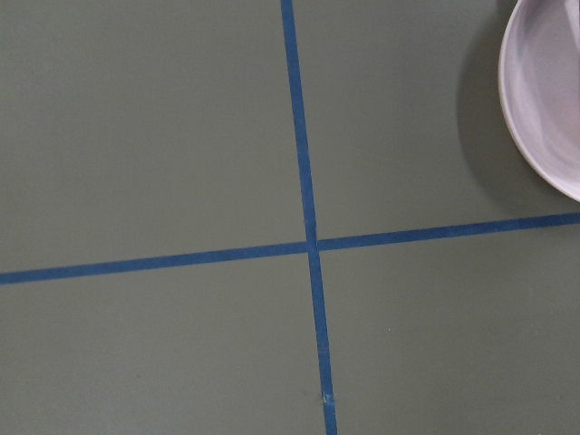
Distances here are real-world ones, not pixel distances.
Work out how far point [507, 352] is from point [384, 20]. 30.7 centimeters
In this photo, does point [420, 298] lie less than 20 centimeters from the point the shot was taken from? No
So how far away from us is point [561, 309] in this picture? 37.1 centimeters
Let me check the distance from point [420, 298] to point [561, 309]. 12.7 centimeters
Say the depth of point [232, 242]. 36.0 centimeters
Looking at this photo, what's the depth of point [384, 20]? 35.6 centimeters
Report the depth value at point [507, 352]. 37.2 centimeters
